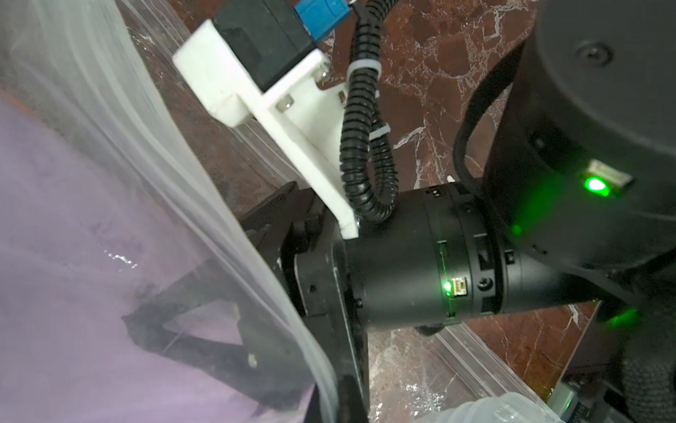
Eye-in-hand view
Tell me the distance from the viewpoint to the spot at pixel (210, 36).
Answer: 5 in.
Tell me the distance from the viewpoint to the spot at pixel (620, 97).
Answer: 3 in.
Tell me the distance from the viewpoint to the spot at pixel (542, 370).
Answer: 11 in.
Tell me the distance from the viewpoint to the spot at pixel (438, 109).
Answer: 11 in.
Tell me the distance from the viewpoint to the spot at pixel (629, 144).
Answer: 3 in.
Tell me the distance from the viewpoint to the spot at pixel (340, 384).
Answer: 4 in.
